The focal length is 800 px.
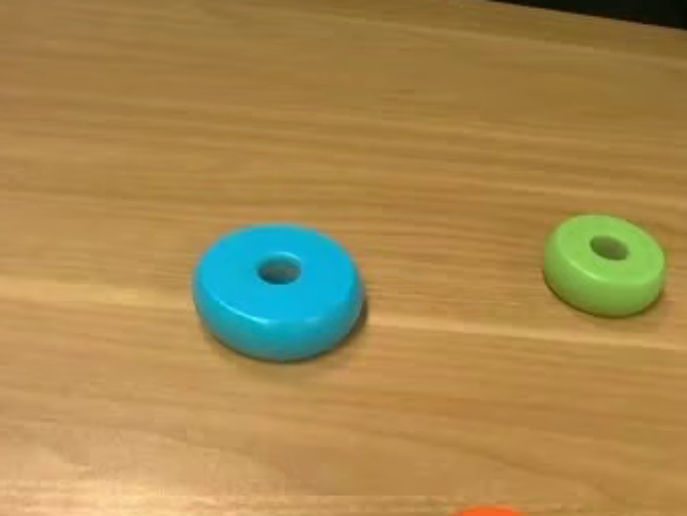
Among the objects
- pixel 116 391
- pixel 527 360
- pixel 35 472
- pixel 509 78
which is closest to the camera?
pixel 35 472

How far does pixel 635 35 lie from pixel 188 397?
0.44 meters

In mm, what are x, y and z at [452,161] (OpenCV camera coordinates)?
(56, -49, 407)

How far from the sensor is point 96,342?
293 mm

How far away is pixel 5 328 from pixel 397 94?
25.1cm

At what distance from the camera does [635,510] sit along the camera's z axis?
245 millimetres

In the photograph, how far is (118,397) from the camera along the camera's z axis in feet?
0.90

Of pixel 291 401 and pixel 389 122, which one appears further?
pixel 389 122

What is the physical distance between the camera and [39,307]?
0.30m

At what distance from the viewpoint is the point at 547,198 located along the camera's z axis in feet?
1.27

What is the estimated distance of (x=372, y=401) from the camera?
27.7 cm

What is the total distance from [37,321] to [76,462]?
68 millimetres

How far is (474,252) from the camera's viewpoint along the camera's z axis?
1.147 ft

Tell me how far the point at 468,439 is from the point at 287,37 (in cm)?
31.6

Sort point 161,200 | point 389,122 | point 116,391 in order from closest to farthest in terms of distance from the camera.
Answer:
1. point 116,391
2. point 161,200
3. point 389,122

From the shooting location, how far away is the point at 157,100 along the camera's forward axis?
43.1 cm

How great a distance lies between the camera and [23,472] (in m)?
0.25

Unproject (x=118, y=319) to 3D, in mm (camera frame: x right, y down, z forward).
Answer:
(-81, 23, 302)

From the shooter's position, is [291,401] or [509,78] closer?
[291,401]

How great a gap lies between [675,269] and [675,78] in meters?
0.22

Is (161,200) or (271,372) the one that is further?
(161,200)

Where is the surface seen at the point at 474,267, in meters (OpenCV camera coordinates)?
(0.057, 0.004, 0.342)

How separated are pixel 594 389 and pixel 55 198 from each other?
0.24m
